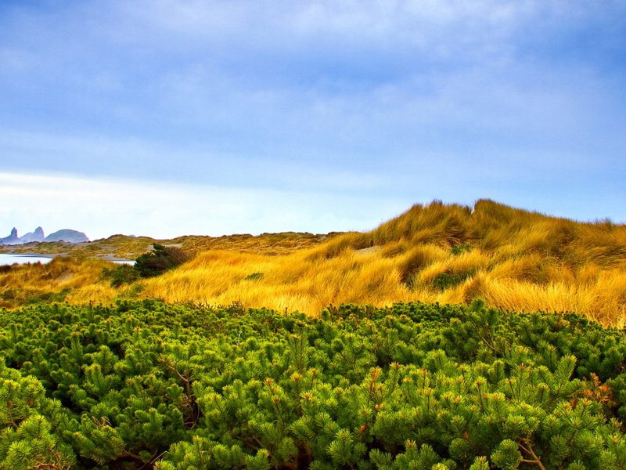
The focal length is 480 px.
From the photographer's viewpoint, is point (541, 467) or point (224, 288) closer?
point (541, 467)

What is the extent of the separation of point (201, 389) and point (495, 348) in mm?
1824

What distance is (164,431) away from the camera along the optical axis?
249 centimetres

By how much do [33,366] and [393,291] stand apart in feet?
17.7

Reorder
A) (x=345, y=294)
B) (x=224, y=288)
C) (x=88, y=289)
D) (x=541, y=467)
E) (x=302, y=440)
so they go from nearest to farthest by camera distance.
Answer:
1. (x=541, y=467)
2. (x=302, y=440)
3. (x=345, y=294)
4. (x=224, y=288)
5. (x=88, y=289)

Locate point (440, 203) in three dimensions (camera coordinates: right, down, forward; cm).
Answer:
(381, -94, 1399)

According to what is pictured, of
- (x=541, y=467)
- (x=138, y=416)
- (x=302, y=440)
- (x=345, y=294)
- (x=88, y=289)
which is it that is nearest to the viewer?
(x=541, y=467)

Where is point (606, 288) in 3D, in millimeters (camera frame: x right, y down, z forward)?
(3831, 702, 5976)

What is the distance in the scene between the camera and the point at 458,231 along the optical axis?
41.0ft

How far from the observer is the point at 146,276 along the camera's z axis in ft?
49.2

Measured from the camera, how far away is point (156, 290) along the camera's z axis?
1074 centimetres

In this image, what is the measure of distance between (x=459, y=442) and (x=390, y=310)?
3009 mm

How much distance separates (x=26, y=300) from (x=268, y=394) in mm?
10836

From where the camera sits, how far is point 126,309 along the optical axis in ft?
18.5

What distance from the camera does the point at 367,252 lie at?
11919 millimetres

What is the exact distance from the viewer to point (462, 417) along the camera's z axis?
1.74 m

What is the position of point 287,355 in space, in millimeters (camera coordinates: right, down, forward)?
(-141, 682, 2713)

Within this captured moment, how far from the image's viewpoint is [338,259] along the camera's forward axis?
1103 centimetres

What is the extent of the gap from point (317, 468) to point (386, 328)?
1538 millimetres

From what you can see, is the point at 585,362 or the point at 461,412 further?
the point at 585,362

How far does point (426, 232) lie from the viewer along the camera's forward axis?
12.1 metres

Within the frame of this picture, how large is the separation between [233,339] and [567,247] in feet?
29.4

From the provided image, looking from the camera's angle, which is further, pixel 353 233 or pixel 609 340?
pixel 353 233
